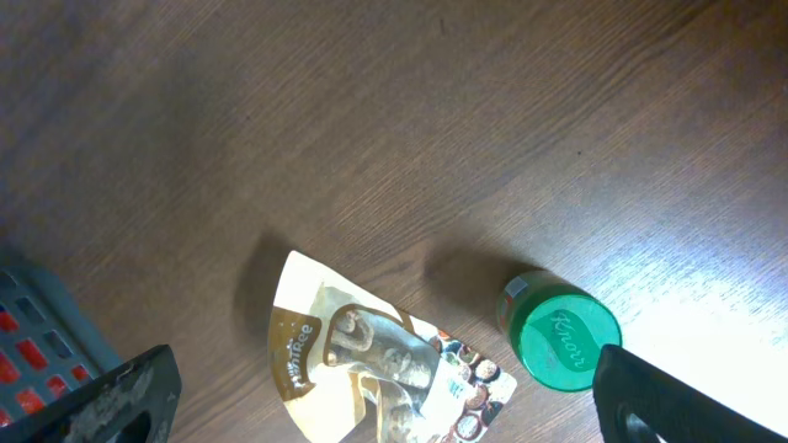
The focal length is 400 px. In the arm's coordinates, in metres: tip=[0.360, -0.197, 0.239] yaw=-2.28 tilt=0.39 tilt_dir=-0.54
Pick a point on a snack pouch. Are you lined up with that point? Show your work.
Snack pouch: at (357, 351)
Going straight down, the gripper lands at: (412, 247)
Error right in the image ≈ -0.042 m
Error up in the image ≈ -0.078 m
Image right, in the arm's axes = (cos(yaw), sin(yaw)) = (cos(-2.28), sin(-2.28)) = (-0.651, -0.759)
Image up, in the arm's axes = (-sin(yaw), cos(yaw)) = (0.759, -0.651)
Move = error right · image right + error up · image up = -0.042 · (-0.651, -0.759) + (-0.078) · (0.759, -0.651) = (-0.032, 0.083) m
Target = tip + move = (0.360, -0.197) + (-0.032, 0.083) = (0.328, -0.114) m
Distance to move = √((-0.032)² + 0.083²) = 0.089 m
Lined up (within 0.02 m)? 0.089 ≥ 0.02, so no
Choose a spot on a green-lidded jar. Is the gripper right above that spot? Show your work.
Green-lidded jar: at (559, 326)
Going straight down, the gripper lands at: (412, 247)
Error right in the image ≈ 0.095 m
Error up in the image ≈ -0.041 m
Image right, in the arm's axes = (cos(yaw), sin(yaw)) = (cos(-2.28), sin(-2.28)) = (-0.651, -0.759)
Image up, in the arm's axes = (-sin(yaw), cos(yaw)) = (0.759, -0.651)
Move = error right · image right + error up · image up = 0.095 · (-0.651, -0.759) + (-0.041) · (0.759, -0.651) = (-0.093, -0.045) m
Target = tip + move = (0.360, -0.197) + (-0.093, -0.045) = (0.267, -0.242) m
Distance to move = √((-0.093)² + (-0.045)²) = 0.103 m
Lined up (within 0.02 m)? 0.103 ≥ 0.02, so no
